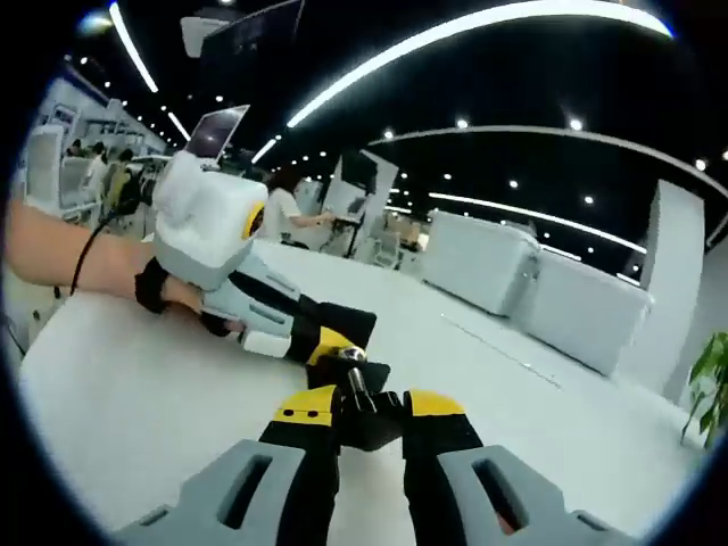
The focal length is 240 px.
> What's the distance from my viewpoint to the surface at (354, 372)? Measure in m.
The depth is 0.141 metres.
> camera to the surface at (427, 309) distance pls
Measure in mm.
508 millimetres.
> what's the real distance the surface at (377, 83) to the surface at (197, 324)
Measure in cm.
About 367.2 centimetres, straight-line.
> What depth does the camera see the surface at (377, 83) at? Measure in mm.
Roughly 2595 millimetres from the viewpoint.
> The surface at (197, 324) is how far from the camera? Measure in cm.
It's roughly 15.7 centimetres from the lens.
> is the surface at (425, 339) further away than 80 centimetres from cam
No
